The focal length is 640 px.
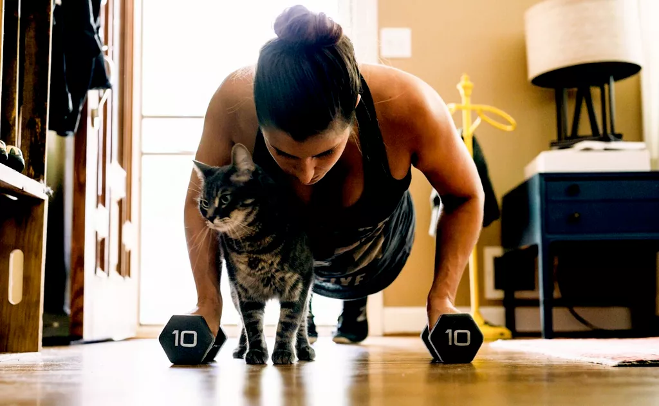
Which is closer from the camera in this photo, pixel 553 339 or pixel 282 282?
pixel 282 282

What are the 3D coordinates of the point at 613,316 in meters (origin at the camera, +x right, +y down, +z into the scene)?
(1.28, 0.51, 2.88)

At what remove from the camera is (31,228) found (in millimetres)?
1505

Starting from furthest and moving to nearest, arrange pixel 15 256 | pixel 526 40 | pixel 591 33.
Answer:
1. pixel 526 40
2. pixel 591 33
3. pixel 15 256

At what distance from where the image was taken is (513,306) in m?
2.82

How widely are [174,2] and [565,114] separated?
202cm

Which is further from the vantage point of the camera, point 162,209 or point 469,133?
point 162,209

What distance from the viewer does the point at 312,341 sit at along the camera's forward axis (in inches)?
77.9

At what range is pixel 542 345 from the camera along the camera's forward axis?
1.81m

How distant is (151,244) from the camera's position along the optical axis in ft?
10.6

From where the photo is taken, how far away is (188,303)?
3205 mm

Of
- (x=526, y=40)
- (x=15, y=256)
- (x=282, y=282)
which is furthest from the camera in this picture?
(x=526, y=40)

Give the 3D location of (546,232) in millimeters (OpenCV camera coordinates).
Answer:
(804, 111, 2379)

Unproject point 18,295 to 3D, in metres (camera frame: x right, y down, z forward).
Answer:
(-1.02, 0.30, 2.10)

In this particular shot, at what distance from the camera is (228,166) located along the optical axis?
3.87ft

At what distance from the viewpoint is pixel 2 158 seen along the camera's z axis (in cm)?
128

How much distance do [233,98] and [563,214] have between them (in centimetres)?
158

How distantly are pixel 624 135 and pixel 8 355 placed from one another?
2.69 meters

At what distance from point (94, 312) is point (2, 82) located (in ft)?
3.59

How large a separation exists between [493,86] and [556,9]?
1.82ft

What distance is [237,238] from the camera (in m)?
1.20

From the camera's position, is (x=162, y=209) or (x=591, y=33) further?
(x=162, y=209)

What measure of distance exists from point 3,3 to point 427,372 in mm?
1135
